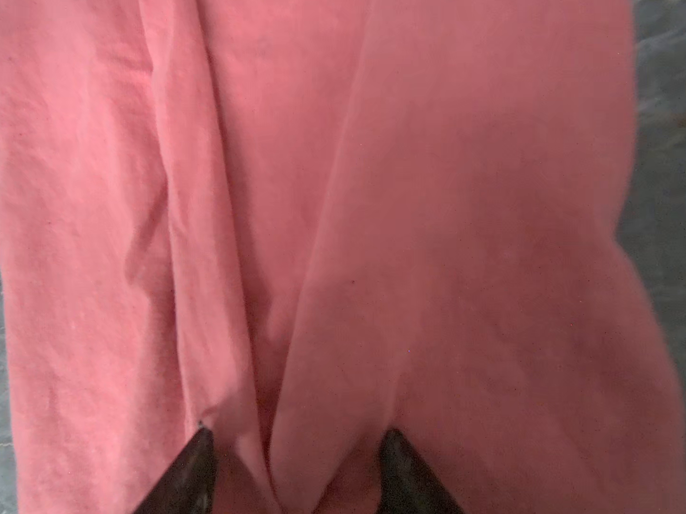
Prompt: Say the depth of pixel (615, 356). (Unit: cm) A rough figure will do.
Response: 9 cm, roughly.

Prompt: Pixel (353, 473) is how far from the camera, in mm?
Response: The camera is 94 mm from pixel (353, 473).

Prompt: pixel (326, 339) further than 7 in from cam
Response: No

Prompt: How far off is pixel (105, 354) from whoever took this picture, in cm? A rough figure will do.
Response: About 11 cm from the camera.

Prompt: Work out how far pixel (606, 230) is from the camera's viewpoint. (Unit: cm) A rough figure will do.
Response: Around 9 cm.

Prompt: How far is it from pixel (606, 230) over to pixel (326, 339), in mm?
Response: I'd say 77 mm.

